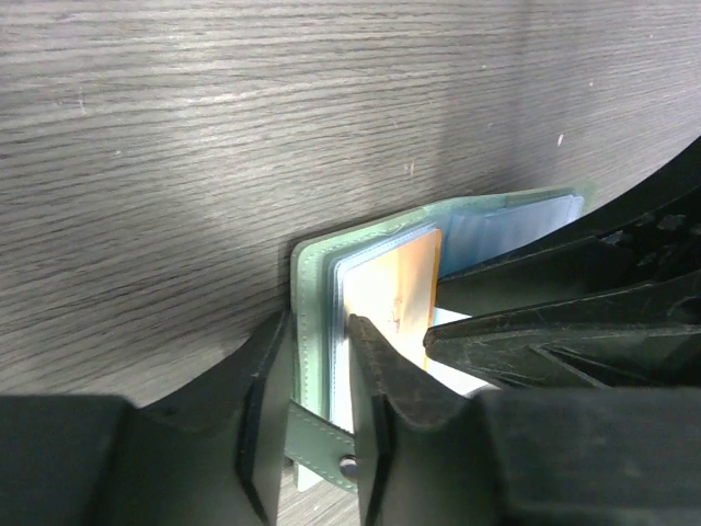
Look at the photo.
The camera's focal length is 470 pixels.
Q: Depth of the point at column 52, row 313 from the viewer? Report lengths in centimeters.
A: 10.2
Q: Depth of the point at column 214, row 231 from the viewer? Report lengths in centimeters.
A: 12.2
Q: Depth of the point at column 349, row 258 from the viewer? Report lengths in centimeters.
A: 14.6
Q: Depth of the point at column 451, row 278 from the viewer? Report lengths in centimeters.
A: 18.2
Q: Depth of the point at column 374, row 136 from the viewer? Report lengths in centimeters.
A: 14.7
Q: Depth of the point at column 388, row 432 from the viewer? Report lengths in centimeters.
A: 7.0
